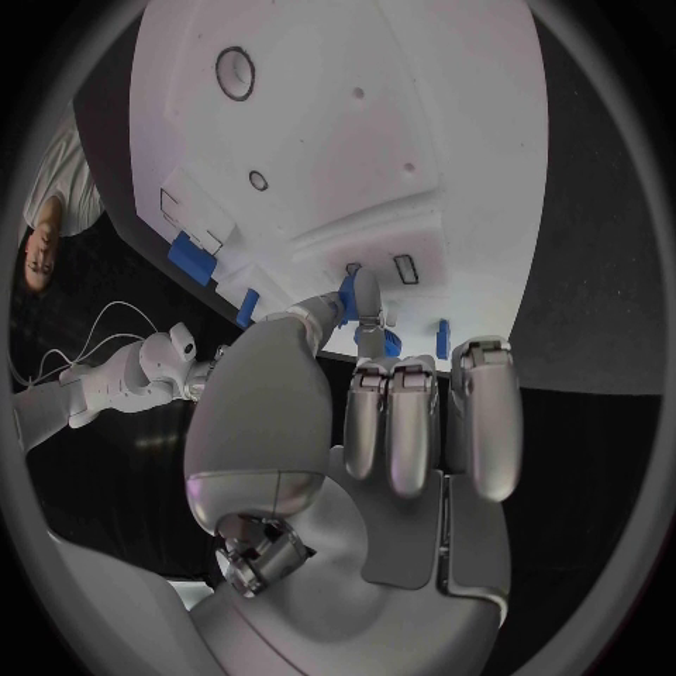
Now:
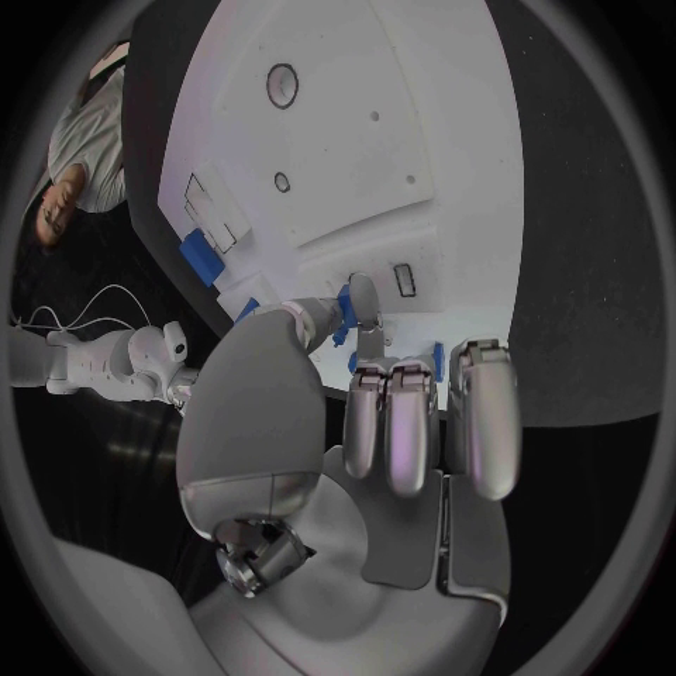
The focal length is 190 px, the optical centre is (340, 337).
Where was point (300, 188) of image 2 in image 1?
[279, 185]
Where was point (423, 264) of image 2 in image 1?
[425, 254]
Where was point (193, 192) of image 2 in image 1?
[168, 204]
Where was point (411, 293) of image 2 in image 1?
[414, 281]
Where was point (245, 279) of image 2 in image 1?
[240, 270]
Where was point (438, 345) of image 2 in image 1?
[444, 322]
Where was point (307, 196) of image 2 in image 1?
[289, 192]
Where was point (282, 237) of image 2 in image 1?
[270, 230]
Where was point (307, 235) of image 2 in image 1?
[296, 230]
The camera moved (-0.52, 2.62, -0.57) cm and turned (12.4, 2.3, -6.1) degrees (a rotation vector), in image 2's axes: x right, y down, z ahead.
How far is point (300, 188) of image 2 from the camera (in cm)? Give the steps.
Same point in image 1: (279, 185)
Lens distortion: too large to triangulate
Depth by eye ≈ 10.6 cm
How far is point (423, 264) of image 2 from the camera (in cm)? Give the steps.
Same point in image 1: (425, 254)
Lens distortion: too large to triangulate
Depth by eye ≈ 10.8 cm
